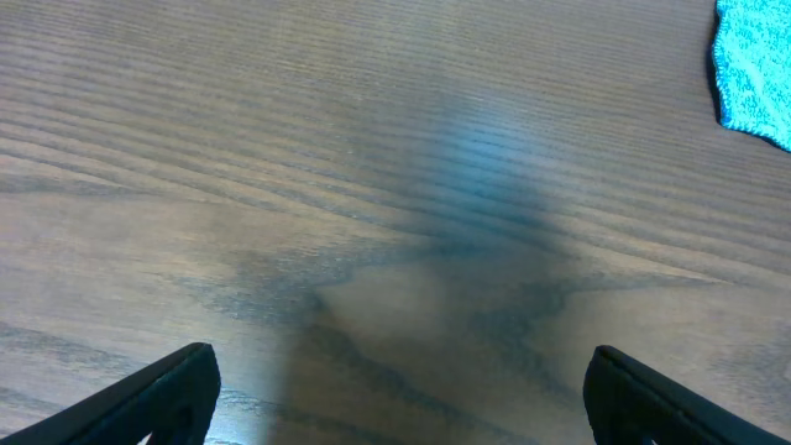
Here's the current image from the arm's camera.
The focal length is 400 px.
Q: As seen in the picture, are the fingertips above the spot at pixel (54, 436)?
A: Yes.
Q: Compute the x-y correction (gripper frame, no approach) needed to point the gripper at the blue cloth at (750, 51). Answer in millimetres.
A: It's 202 millimetres to the right and 61 millimetres up.
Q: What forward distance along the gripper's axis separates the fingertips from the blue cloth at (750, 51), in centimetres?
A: Approximately 17.7 centimetres.
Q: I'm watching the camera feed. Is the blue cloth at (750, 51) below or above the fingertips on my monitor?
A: The blue cloth at (750, 51) appears above the fingertips in the shot.
